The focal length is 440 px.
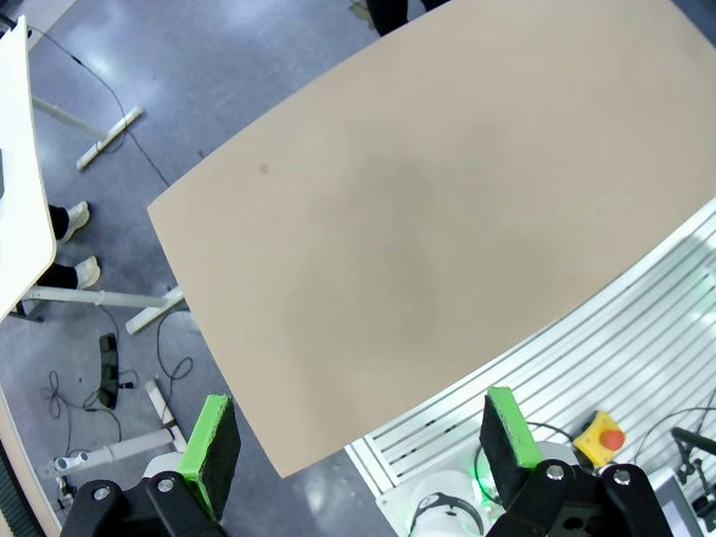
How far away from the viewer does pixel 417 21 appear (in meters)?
0.766

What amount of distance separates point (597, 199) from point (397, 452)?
0.591 metres

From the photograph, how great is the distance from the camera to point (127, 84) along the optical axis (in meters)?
2.062

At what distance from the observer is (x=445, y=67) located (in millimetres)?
740

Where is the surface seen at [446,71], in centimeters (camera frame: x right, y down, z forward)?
(15.9, -35.9, 73.9)

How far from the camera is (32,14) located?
2.293m

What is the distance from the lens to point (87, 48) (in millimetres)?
2226

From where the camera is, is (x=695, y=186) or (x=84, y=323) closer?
(x=695, y=186)

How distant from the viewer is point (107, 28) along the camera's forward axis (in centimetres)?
220.4

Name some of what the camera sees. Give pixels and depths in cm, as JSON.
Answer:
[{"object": "tan table", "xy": [435, 225], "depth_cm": 70.8}]

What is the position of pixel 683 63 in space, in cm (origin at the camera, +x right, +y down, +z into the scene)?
(64.4, -41.3, 63.7)

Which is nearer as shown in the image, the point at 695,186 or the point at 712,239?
the point at 695,186

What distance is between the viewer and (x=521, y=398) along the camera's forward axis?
767 millimetres

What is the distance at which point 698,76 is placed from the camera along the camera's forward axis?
24.70 inches

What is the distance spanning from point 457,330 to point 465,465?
0.296 m

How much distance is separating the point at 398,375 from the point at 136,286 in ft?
5.252

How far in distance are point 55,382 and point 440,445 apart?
213.9 cm

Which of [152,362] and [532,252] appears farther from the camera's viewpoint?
[152,362]
